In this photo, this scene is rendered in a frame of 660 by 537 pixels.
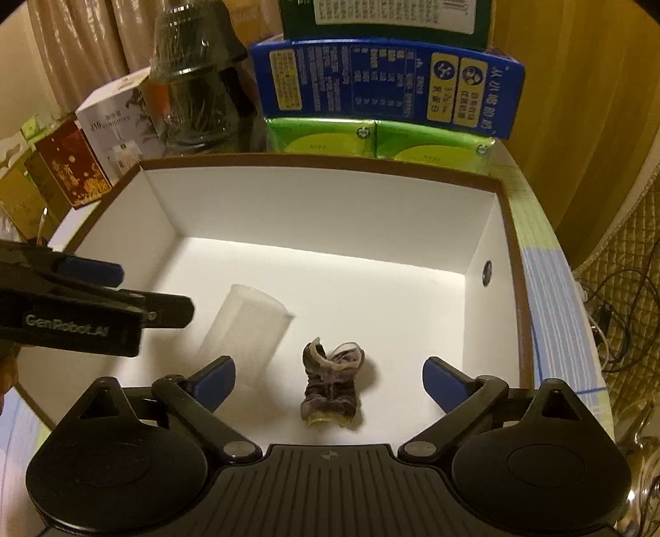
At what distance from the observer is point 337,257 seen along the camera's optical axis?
309 millimetres

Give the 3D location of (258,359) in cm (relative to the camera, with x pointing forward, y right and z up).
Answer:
(25.0, -5.9, -6.1)

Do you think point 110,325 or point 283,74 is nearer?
point 110,325

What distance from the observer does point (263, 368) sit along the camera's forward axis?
247mm

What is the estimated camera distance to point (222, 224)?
1.029 feet

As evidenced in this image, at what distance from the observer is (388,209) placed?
244mm

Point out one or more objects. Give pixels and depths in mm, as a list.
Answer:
- crumpled dark pouch (332, 382): 200 mm

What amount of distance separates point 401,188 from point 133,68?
1.533 metres

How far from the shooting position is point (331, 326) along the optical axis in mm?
268

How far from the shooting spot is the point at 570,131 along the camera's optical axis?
0.410m

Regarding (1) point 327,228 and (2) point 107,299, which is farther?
(1) point 327,228

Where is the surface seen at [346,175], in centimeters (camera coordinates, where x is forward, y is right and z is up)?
(22.8, 1.4, 8.5)

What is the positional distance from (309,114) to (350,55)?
87 mm

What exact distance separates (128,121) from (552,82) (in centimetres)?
68.2

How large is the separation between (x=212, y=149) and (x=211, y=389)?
0.322m

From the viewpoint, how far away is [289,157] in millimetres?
229

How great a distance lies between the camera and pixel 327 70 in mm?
258

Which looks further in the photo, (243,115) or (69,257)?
(243,115)
